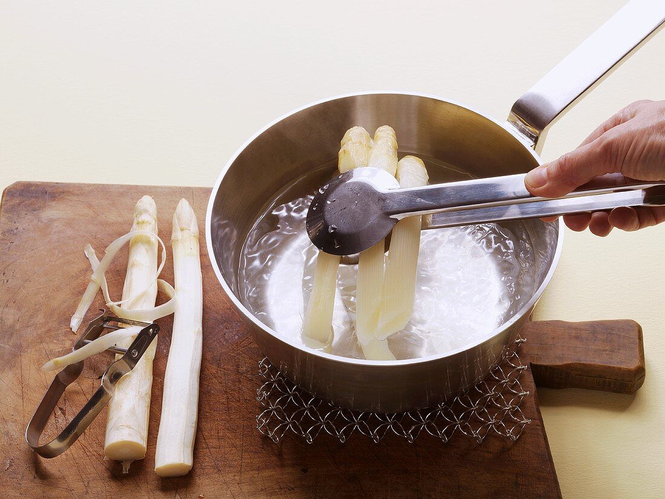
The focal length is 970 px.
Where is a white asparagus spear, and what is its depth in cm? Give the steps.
Pixel: (183, 351)
Edge pixels: (175, 474), (188, 205)
Size in pixels = √((188 − 175)² + (474 − 205)²) = 269 px
True size ≈ 17.3 cm
Depth = focal length × true size / size in pixels = 970 × 17.3 / 269 = 62.4 cm
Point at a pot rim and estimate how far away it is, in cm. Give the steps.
Pixel: (349, 359)
Edge pixels: (205, 221), (551, 271)
Size in pixels = √((551 − 205)² + (271 − 221)²) = 350 px
True size ≈ 19.6 cm
Depth = focal length × true size / size in pixels = 970 × 19.6 / 350 = 54.3 cm
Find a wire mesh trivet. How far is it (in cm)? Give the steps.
Pixel: (436, 420)
Edge pixels: (256, 418), (519, 406)
Size in pixels = √((519 − 256)² + (418 − 406)²) = 263 px
True size ≈ 16.4 cm
Depth = focal length × true size / size in pixels = 970 × 16.4 / 263 = 60.5 cm
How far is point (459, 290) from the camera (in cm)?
64.0
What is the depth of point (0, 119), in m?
0.867
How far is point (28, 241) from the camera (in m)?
0.686
